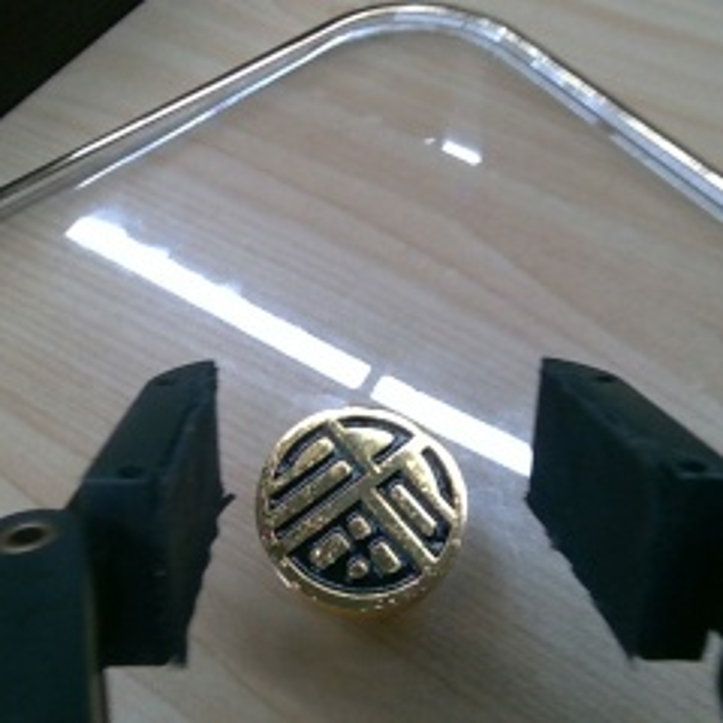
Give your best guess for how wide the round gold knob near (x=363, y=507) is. around 3.6 cm
